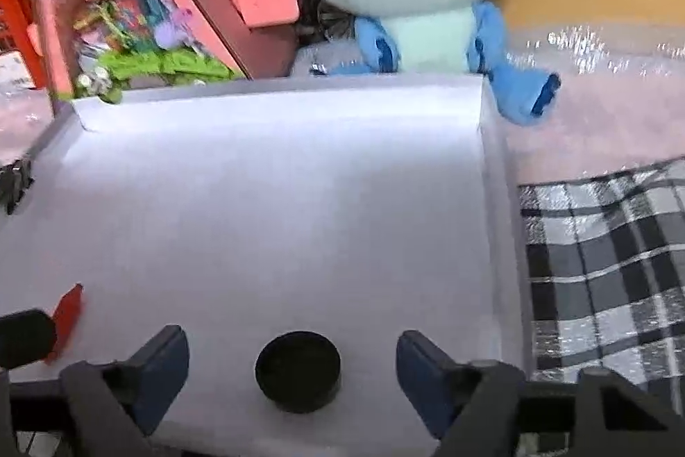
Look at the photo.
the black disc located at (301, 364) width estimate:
3.4 centimeters
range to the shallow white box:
26.9 centimeters
